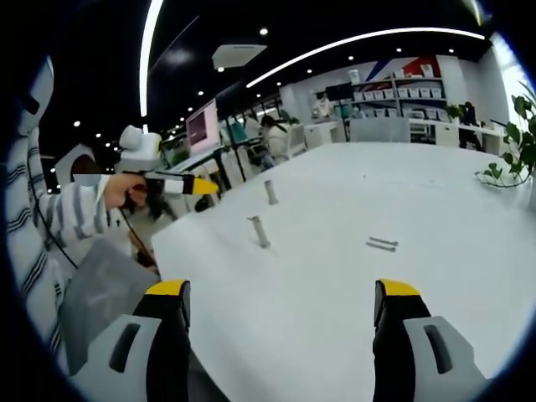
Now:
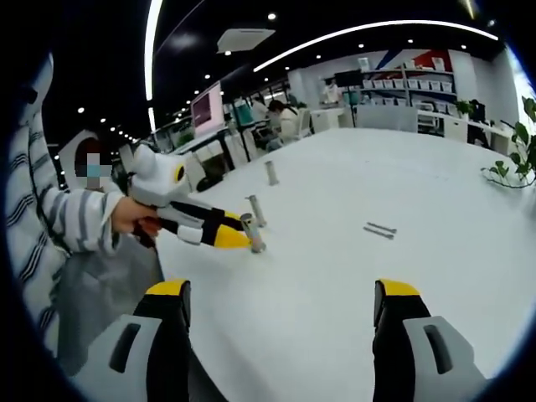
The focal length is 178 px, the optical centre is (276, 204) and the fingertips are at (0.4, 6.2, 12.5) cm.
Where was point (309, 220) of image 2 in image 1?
[311, 238]
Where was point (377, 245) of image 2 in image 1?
[379, 258]
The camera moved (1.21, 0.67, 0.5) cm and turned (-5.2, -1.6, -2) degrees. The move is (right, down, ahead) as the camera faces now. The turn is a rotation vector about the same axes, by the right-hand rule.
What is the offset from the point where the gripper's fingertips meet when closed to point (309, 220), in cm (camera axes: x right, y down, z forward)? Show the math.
Match in image 1: (311, 238)
Lens distortion: small
With the camera's turn undone = (311, 238) rotated by (5.2, 1.6, 2) degrees = (315, 223)
Parallax in x = 315 − 309 = 6 px, too small to triangulate
Depth ≈ 31.5 cm
Right of the camera = (x − centre x) × depth ÷ focal length = (309 − 276) × 31.5 ÷ 178 = 5.8 cm
Down from the camera = (y − centre y) × depth ÷ focal length = (220 − 204) × 31.5 ÷ 178 = 2.8 cm
Offset = (right, down, depth) − fingertips = (5.8, 2.8, 31.5) − (0.4, 6.2, 12.5) = (5.4, -3.4, 19.0) cm
Between the fingers? no
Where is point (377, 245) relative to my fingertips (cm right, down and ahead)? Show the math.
Match in image 1: (379, 258)
Lens distortion: too large to triangulate
Depth ≈ 22.2 cm
Right of the camera ≈ 14.5 cm
Down from the camera ≈ 5.8 cm
Offset = (right, down, depth) − fingertips = (14.5, 5.8, 22.2) − (0.4, 6.2, 12.5) = (14.1, -0.4, 9.7) cm
Between the fingers? no
